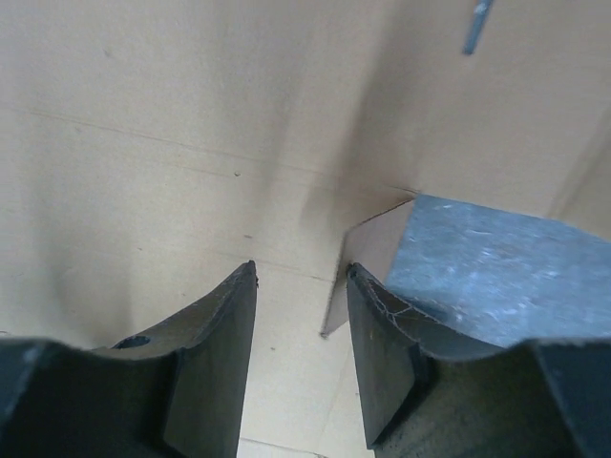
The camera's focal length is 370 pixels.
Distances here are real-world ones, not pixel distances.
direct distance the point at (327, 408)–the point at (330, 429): 2.6 cm
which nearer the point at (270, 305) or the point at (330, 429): the point at (270, 305)
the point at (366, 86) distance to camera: 15.2 cm
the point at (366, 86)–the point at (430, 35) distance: 2.9 cm
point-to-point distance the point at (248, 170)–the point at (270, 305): 8.5 cm
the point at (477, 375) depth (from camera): 4.6 cm
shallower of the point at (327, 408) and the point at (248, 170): the point at (248, 170)
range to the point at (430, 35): 14.0 cm
